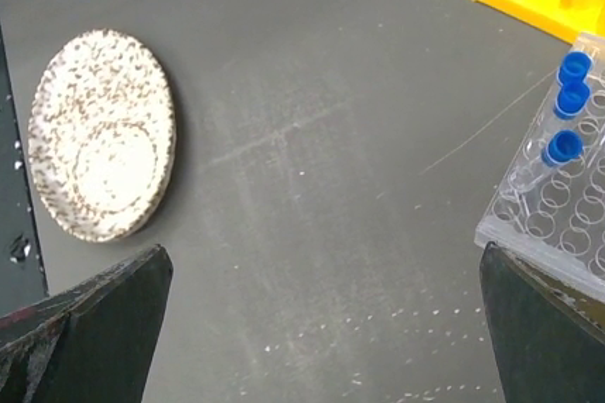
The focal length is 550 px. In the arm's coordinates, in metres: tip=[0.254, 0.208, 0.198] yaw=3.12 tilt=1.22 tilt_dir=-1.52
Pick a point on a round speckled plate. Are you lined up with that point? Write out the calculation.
Round speckled plate: at (102, 127)
Spot straight below the gripper: (384, 327)
Gap right in the picture ≈ -0.200 m
Gap up in the picture ≈ 0.142 m
Picture right, in the arm's axes = (cos(yaw), sin(yaw)) = (cos(3.12), sin(3.12)) = (-1.000, 0.022)
Picture up, in the arm's axes = (-sin(yaw), cos(yaw)) = (-0.022, -1.000)
Move = gap right * picture right + gap up * picture up = -0.200 * (-1.000, 0.022) + 0.142 * (-0.022, -1.000) = (0.197, -0.146) m
New position = tip + move = (0.254, 0.208) + (0.197, -0.146) = (0.451, 0.062) m
Distance to move = sqrt(0.197^2 + (-0.146)^2) = 0.245 m
Lined up (within 0.02 m)? 0.245 >= 0.02, so no
